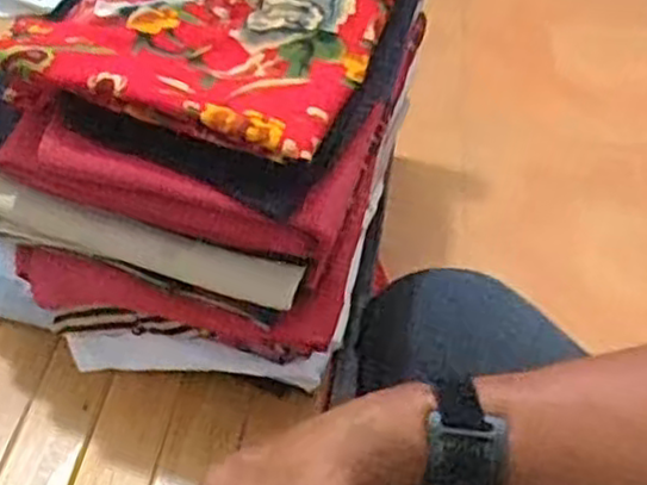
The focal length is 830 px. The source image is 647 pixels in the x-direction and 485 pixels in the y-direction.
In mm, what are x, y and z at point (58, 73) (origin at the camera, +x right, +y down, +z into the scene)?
(-145, -94, 439)

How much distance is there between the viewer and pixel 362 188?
55.4 cm

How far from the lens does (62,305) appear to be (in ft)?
1.76

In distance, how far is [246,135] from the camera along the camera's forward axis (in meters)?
0.44

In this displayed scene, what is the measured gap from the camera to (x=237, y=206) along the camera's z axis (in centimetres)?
44.6

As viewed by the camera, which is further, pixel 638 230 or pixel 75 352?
pixel 638 230

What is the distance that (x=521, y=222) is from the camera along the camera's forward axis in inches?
55.49

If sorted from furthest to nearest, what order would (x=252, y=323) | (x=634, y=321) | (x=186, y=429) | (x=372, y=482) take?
(x=634, y=321) → (x=186, y=429) → (x=252, y=323) → (x=372, y=482)

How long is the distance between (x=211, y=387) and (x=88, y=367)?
89mm

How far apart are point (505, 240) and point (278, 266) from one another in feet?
3.15

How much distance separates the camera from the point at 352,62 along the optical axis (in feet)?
1.66

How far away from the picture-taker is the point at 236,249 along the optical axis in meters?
0.48

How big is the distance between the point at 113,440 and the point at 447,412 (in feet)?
0.79

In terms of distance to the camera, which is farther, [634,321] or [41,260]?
[634,321]

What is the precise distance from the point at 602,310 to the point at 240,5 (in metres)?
1.01

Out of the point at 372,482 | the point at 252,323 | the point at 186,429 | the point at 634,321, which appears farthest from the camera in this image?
the point at 634,321

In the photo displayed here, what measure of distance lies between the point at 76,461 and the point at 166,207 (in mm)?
194

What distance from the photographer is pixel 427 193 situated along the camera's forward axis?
1354 millimetres

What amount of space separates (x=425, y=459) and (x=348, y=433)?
38 mm

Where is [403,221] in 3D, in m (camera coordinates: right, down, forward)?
(0.116, -0.033, 1.340)

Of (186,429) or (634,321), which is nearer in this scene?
(186,429)

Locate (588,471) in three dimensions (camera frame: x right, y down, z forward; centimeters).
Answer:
(11.9, 10.6, 41.6)

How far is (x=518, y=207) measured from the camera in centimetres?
141.9
